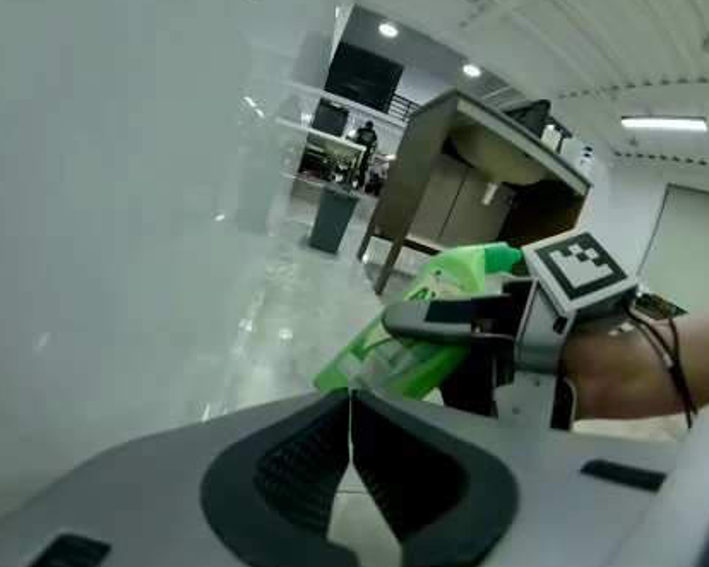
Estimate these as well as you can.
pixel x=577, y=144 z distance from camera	838 millimetres
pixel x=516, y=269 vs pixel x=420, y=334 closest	pixel x=420, y=334
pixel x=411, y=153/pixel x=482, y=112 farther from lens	pixel x=411, y=153
